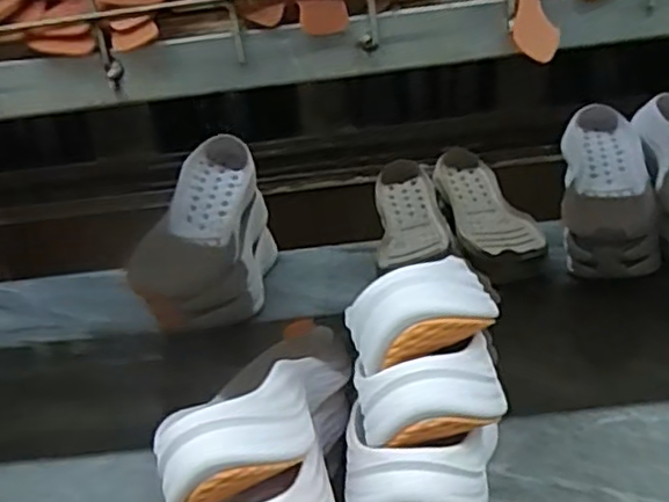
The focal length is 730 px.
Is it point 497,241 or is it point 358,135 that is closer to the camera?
point 497,241

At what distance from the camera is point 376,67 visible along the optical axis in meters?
0.368

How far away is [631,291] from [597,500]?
40.7cm

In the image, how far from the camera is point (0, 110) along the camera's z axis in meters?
0.388

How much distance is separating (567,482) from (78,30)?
482mm

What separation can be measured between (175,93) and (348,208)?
1.403m

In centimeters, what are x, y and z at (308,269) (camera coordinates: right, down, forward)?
(-3.7, 2.7, 106.4)

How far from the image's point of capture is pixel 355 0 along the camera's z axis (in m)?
0.362

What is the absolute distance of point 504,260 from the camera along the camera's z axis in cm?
88.7

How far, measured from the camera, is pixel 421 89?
221.1cm

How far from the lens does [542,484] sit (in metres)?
0.588

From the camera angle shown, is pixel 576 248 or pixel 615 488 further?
pixel 576 248

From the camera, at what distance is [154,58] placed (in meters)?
0.375

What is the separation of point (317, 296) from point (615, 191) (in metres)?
0.404

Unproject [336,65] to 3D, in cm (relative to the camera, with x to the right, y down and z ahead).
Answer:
(0.1, -9.4, 37.0)

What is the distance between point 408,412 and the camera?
444 mm

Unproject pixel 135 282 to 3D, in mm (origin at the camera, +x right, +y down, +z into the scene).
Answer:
(-236, 37, 873)

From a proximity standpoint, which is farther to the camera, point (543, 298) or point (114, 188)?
point (114, 188)

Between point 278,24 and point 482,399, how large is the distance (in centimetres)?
25.2

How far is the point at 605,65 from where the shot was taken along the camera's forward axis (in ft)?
6.731

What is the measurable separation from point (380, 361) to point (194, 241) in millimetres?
537

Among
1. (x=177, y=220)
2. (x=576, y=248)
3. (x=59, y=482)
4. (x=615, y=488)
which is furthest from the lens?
(x=177, y=220)

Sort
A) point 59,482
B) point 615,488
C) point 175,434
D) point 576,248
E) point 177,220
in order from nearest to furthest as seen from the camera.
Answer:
point 175,434 → point 615,488 → point 59,482 → point 576,248 → point 177,220
